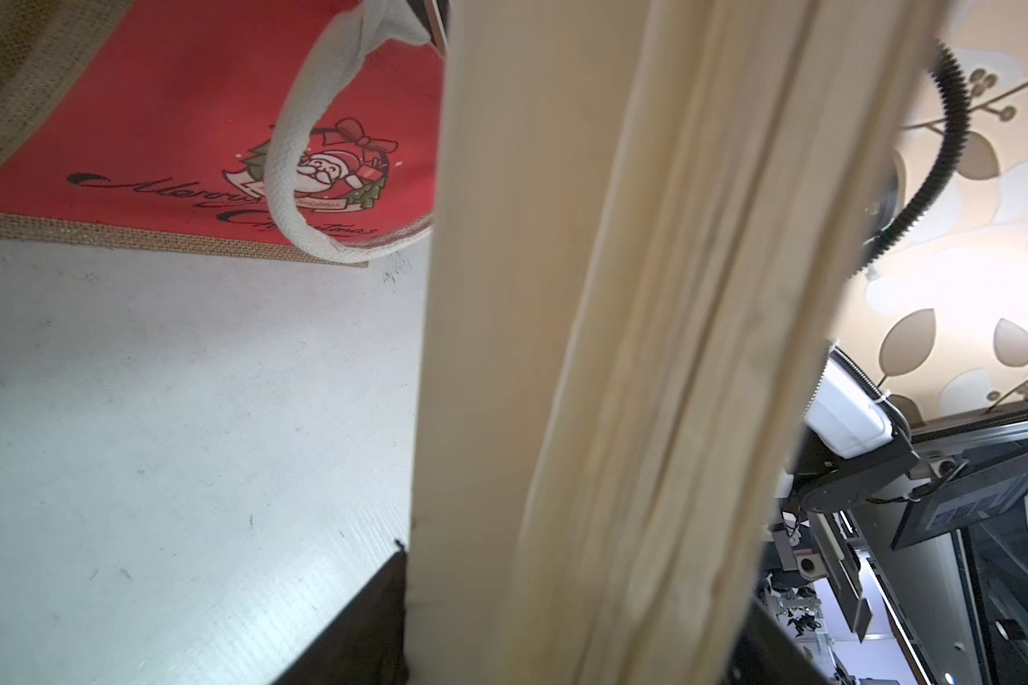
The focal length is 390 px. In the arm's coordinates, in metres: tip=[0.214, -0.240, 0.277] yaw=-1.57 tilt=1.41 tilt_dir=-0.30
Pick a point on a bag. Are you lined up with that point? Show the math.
Bag: at (149, 135)
Where the gripper would land if lowered vertically: (83, 663)
Offset right in the picture ≈ -0.127 m, after correcting for the viewing angle (in raw pixels, the point is right of the landing spot)
Offset up in the picture ≈ 0.169 m
Picture right, in the arm's axes = (cos(yaw), sin(yaw)) = (cos(-1.57), sin(-1.57)) = (0.001, -1.000)
Picture up, in the arm's axes = (-sin(yaw), cos(yaw)) = (1.000, 0.001)
Move = offset right · picture right + offset up · picture up = -0.127 · (0.001, -1.000) + 0.169 · (1.000, 0.001) = (0.169, 0.127) m
Goal = tip + move = (0.214, -0.240) + (0.169, 0.127) = (0.383, -0.113) m
Distance to move = √(0.169² + 0.127²) = 0.211 m
Lined up (within 0.02 m)? 0.211 ≥ 0.02, so no
